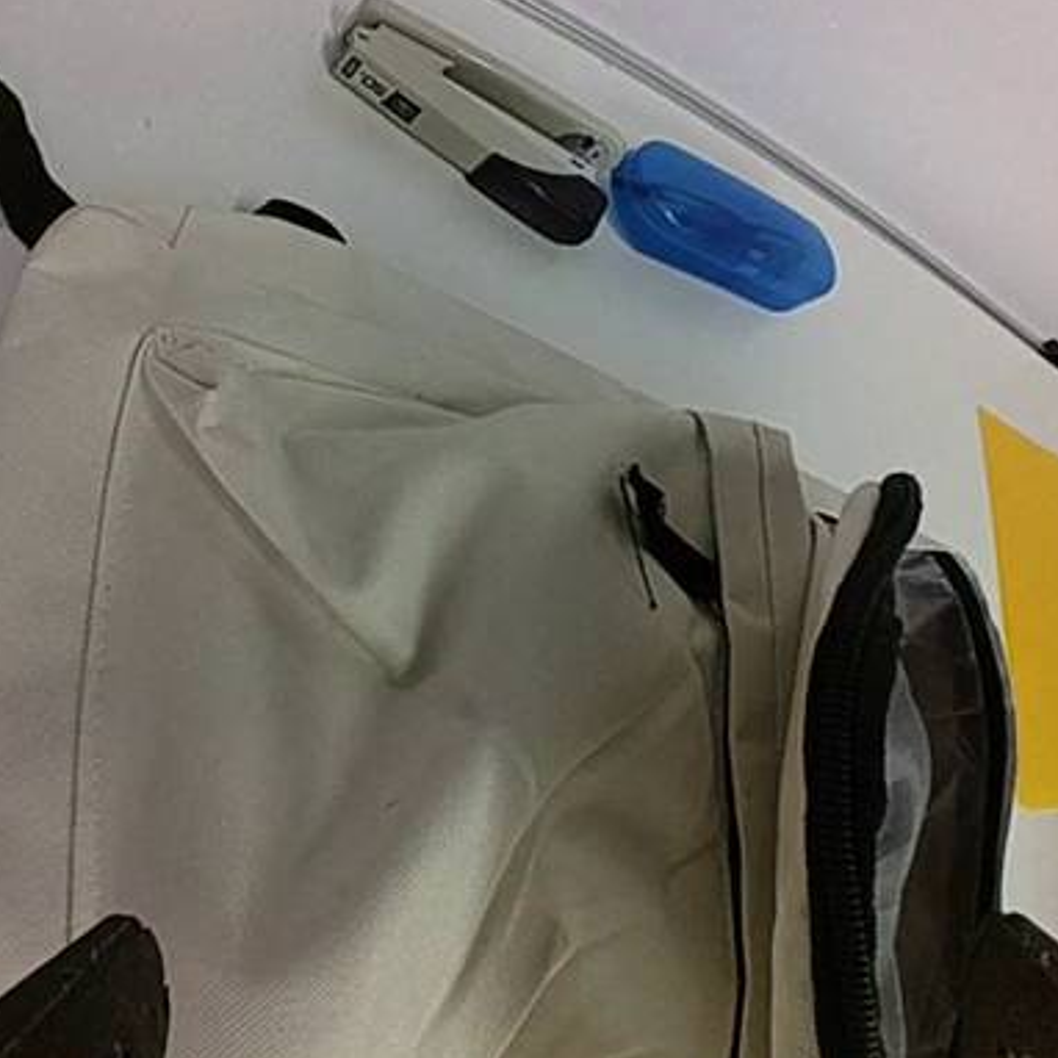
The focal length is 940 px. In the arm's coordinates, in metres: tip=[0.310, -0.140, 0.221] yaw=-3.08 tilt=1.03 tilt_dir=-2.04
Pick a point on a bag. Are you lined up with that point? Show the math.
Bag: pixel (538, 779)
Where the gripper would land if lowered vertically: (289, 922)
Offset right in the picture ≈ 0.050 m
Offset up in the picture ≈ 0.030 m
Picture right, in the arm's axes = (cos(yaw), sin(yaw)) = (cos(-3.08), sin(-3.08)) = (-0.998, -0.062)
Picture up, in the arm's axes = (-sin(yaw), cos(yaw)) = (0.062, -0.998)
Move = offset right · picture right + offset up · picture up = 0.050 · (-0.998, -0.062) + 0.030 · (0.062, -0.998) = (-0.048, -0.033) m
Target = tip + move = (0.310, -0.140) + (-0.048, -0.033) = (0.262, -0.173) m
Distance to move = √((-0.048)² + (-0.033)²) = 0.058 m
Lined up (within 0.02 m)? 0.058 ≥ 0.02, so no
